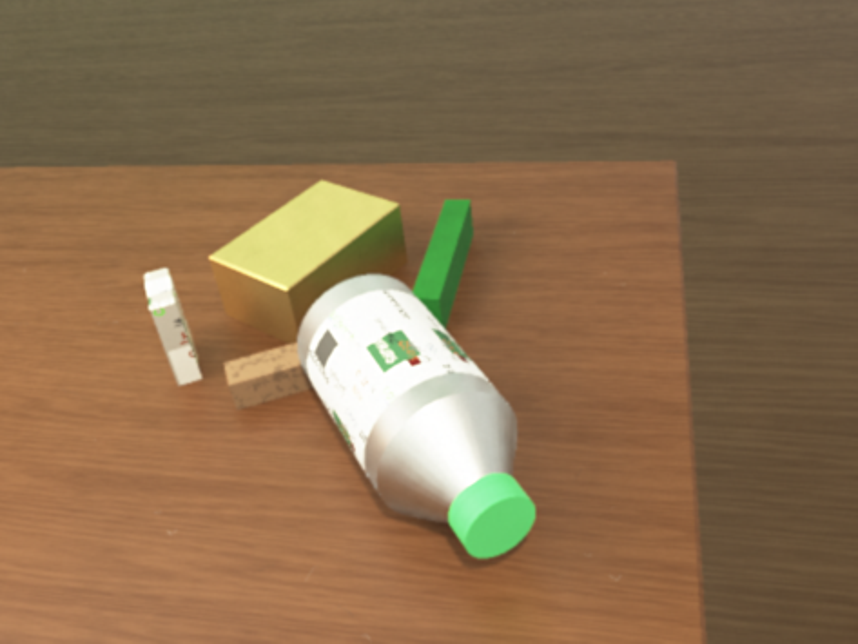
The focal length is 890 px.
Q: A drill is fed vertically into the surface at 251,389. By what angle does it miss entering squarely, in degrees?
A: 89 deg
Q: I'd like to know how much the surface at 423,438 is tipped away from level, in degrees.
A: 44 deg
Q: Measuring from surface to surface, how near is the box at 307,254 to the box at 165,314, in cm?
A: 2.7 centimetres
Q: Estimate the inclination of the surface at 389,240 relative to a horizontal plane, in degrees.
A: 90 deg
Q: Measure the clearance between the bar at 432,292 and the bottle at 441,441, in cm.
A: 1.9 centimetres
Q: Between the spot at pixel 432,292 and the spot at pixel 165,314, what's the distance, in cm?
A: 13.6 centimetres
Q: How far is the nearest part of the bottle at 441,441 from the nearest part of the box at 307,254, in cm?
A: 4.2 centimetres
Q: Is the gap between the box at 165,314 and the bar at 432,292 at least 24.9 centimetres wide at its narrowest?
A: Nope
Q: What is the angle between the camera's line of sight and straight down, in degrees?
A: 51 deg
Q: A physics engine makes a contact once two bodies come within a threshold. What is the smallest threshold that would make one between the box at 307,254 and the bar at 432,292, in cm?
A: 1.9 centimetres
